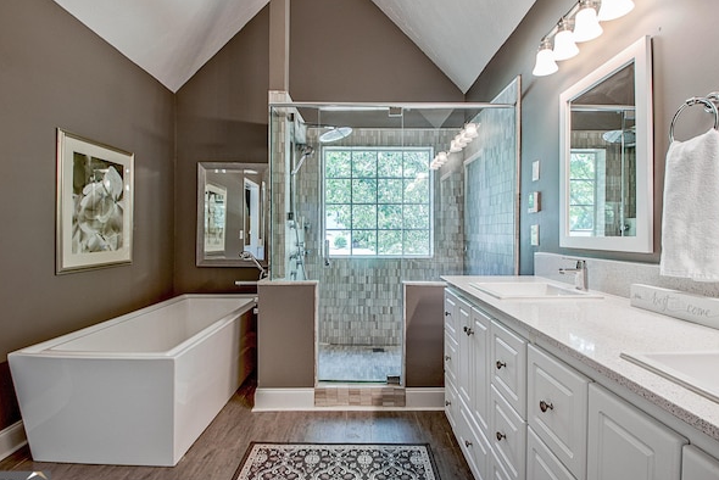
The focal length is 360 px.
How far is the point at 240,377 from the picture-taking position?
9.12 feet

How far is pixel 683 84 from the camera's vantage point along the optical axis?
121 cm

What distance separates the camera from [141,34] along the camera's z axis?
8.91ft

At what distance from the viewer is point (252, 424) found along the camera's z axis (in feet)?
7.50

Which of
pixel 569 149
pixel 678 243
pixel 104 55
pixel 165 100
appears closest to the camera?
pixel 678 243

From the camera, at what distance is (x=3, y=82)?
6.18 ft

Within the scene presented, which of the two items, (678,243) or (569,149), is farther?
(569,149)

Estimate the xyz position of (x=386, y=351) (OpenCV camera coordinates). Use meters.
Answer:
(0.22, 0.90, 2.88)

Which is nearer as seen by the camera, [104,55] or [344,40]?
[104,55]

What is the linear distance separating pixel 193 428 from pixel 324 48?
3577mm

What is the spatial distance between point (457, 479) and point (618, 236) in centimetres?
137

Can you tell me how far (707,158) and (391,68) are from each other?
321 cm

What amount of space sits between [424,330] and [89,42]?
3.04m

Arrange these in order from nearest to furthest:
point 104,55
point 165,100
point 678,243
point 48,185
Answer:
point 678,243
point 48,185
point 104,55
point 165,100

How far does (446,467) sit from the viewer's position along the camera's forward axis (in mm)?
1846

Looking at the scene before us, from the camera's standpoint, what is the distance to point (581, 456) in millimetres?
844

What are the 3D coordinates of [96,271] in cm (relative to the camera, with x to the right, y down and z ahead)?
(-190, 22, 259)

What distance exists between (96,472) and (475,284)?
2.13 metres

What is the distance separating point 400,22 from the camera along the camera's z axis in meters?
3.60

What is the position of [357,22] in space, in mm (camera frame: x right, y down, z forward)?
(-18, -2299, 3736)

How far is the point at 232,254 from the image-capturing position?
3.56m

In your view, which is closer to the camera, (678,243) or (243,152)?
(678,243)

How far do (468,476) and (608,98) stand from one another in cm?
190
